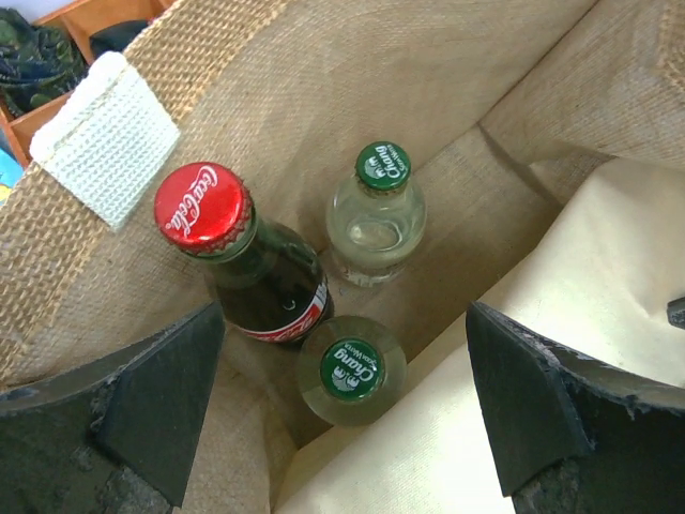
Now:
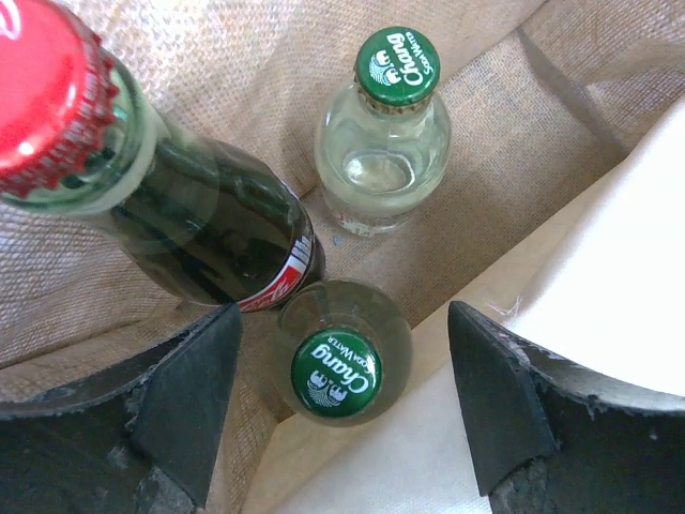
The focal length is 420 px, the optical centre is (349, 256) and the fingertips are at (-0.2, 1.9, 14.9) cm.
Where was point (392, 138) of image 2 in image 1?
[382, 210]
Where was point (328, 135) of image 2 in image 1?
[335, 209]
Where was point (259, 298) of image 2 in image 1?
[292, 327]
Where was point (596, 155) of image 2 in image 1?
[548, 216]
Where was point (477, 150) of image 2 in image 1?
[453, 215]
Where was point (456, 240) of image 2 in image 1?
[440, 288]
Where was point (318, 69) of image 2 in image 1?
[325, 158]
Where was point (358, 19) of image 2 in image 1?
[352, 125]
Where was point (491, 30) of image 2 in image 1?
[456, 126]
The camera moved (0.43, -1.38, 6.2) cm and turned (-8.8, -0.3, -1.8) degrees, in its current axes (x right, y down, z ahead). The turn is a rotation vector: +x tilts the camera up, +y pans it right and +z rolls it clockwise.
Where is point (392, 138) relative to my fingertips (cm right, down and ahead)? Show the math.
Match in image 1: (382, 210)
Lens distortion: small
Without the rotation = (382, 210) rotated by (8.8, 0.3, 1.8) degrees = (388, 144)
Disparity in y = 144 - 138 = 6 px, too small to triangulate
Estimated depth ~ 15.6 cm
Right of the camera = (x - centre x) * depth / focal length = (392 - 349) * 15.6 / 420 = 1.6 cm
Down from the camera = (y - centre y) * depth / focal length = (138 - 256) * 15.6 / 420 = -4.4 cm
Offset = (right, down, depth) - fingertips = (1.6, -4.4, 15.6) - (-0.2, 1.9, 14.9) = (1.8, -6.3, 0.7) cm
Between the fingers? no
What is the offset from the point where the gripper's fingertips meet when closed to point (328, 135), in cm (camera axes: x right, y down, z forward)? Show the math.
Match in image 1: (335, 209)
Lens distortion: small, but the parallax is too slight for a reliable depth
Estimated depth ~ 17.6 cm
Right of the camera = (x - centre x) * depth / focal length = (328 - 349) * 17.6 / 420 = -0.9 cm
Down from the camera = (y - centre y) * depth / focal length = (135 - 256) * 17.6 / 420 = -5.1 cm
Offset = (right, down, depth) - fingertips = (-0.9, -5.1, 17.6) - (-0.2, 1.9, 14.9) = (-0.7, -7.0, 2.7) cm
Between the fingers? no
